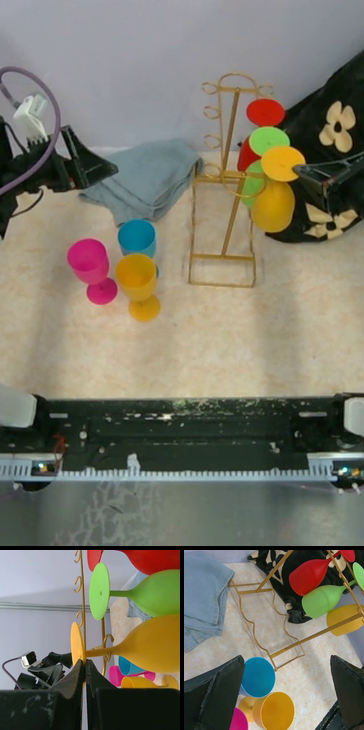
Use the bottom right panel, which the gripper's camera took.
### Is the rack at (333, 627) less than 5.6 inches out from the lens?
No.

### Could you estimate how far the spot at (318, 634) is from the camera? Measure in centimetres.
39.5

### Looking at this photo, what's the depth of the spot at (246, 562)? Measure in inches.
23.9

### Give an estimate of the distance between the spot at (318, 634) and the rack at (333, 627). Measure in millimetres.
52

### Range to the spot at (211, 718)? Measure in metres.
0.089

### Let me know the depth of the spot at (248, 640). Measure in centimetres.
50.8

